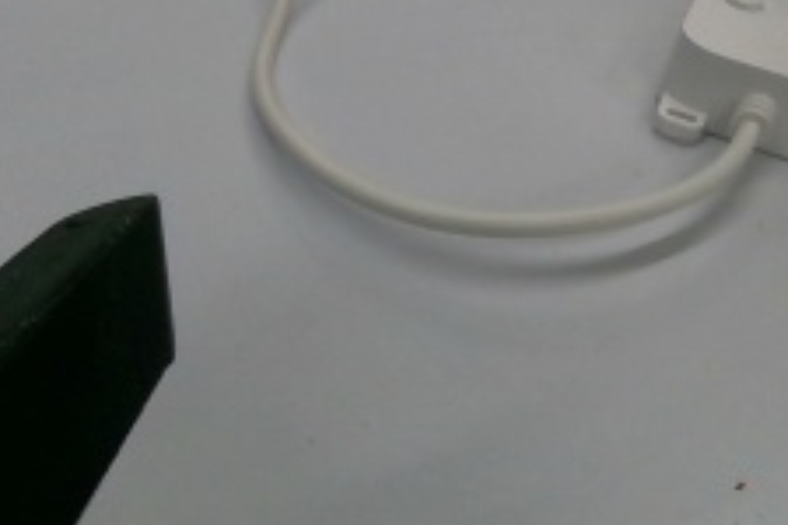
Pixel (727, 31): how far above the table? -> approx. 30 mm
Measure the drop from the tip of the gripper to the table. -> approx. 80 mm
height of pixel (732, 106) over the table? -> approx. 16 mm
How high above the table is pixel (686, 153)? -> approx. 0 mm
